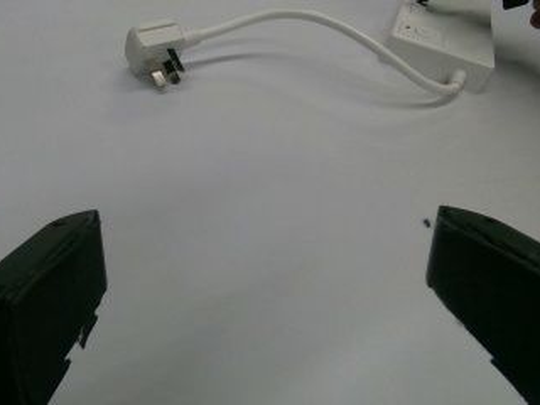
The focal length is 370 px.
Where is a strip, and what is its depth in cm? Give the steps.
Pixel: (442, 46)
Edge pixels: (393, 28), (493, 58)
Apparent size = √((493 - 393)² + (58 - 28)²) = 104 px
True size ≈ 8.5 cm
Depth = focal length · true size / apparent size = 370 · 8.5 / 104 = 30.2 cm
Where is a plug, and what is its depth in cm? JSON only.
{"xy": [156, 44], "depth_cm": 23.8}
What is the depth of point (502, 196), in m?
0.228
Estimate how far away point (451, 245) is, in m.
0.084
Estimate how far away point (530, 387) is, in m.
0.067
